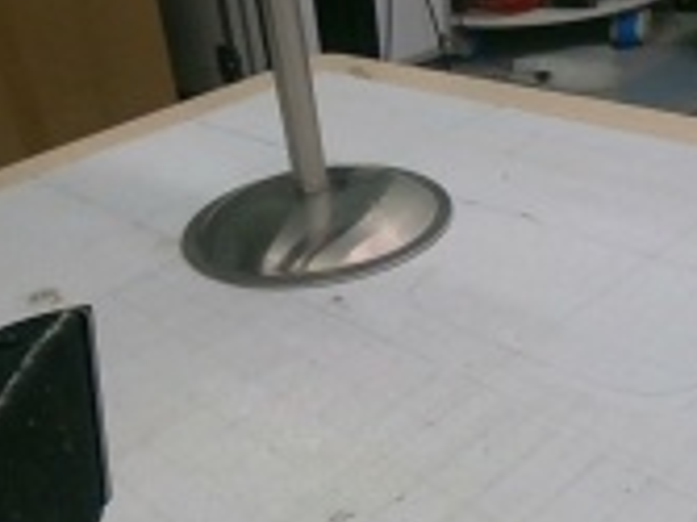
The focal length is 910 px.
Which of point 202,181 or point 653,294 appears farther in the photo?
point 202,181

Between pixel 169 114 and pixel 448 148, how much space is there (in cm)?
29.1

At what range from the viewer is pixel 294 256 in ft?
1.50

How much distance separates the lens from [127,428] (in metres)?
0.35

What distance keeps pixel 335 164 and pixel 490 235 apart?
0.493 feet

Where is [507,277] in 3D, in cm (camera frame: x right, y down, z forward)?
(7.4, 0.8, 42.4)

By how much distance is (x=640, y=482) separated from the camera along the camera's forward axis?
0.29 meters

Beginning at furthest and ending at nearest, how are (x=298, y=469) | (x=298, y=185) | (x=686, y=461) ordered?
1. (x=298, y=185)
2. (x=298, y=469)
3. (x=686, y=461)

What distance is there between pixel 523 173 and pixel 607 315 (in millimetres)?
164

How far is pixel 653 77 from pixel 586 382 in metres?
2.69

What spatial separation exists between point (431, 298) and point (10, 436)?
34.6cm

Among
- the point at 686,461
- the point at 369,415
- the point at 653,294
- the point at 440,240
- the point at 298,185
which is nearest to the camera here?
the point at 686,461

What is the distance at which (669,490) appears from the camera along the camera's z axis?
28.8cm

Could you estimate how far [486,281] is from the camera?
424mm

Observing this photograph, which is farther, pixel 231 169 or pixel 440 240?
pixel 231 169

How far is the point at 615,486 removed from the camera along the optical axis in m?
0.29

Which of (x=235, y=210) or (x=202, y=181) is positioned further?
(x=202, y=181)

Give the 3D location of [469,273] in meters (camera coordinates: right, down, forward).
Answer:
(0.057, 0.007, 0.431)

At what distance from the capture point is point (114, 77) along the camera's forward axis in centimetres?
210.9

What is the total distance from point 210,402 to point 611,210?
0.23m

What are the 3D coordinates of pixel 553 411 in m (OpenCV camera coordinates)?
(0.075, 0.055, 0.331)

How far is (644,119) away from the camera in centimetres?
58.5

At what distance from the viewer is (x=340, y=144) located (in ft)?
2.01
